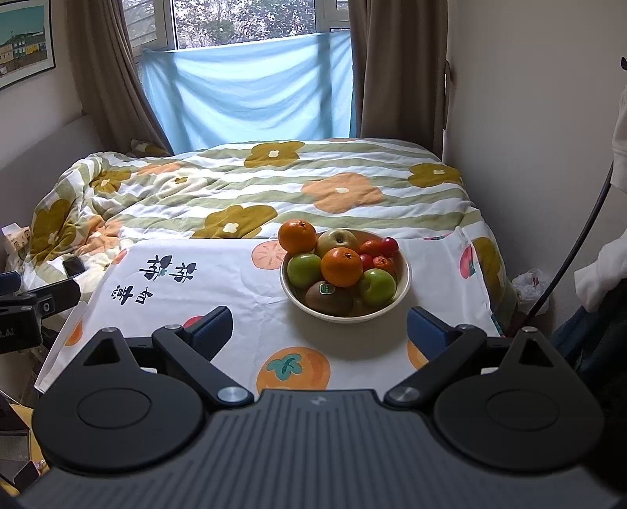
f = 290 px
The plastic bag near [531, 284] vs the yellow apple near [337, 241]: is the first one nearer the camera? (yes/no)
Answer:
No
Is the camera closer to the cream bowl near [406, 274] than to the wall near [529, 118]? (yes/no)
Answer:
Yes
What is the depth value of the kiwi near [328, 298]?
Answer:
It's about 39.1 cm away.
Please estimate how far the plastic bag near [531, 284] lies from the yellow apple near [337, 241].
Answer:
Looks like 73.1 cm.
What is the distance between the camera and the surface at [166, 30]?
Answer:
It's 123.3 cm away.
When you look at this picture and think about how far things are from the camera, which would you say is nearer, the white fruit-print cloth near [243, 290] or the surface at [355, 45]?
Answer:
The white fruit-print cloth near [243, 290] is the nearer one.
